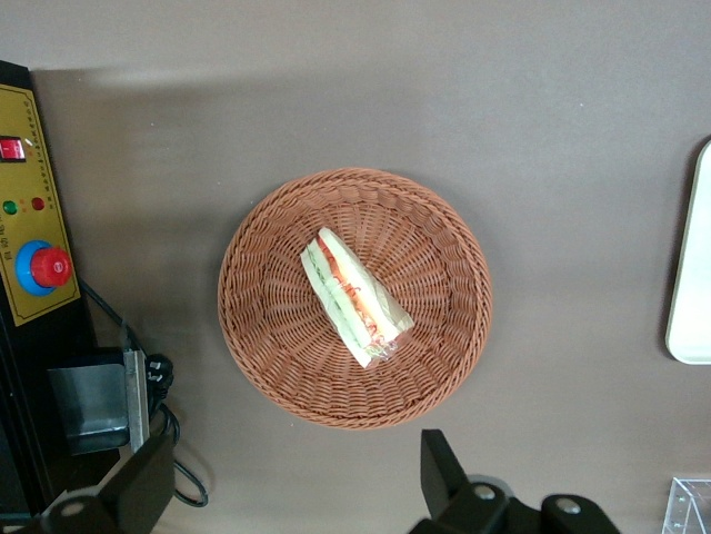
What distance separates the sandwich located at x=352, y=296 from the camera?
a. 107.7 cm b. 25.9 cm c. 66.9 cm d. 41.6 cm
d
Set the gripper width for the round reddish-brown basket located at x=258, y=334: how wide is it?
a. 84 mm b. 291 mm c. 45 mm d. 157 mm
b
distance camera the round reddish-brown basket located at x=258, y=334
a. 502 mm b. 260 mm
a
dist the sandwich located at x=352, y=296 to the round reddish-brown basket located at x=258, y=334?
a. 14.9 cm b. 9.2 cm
a
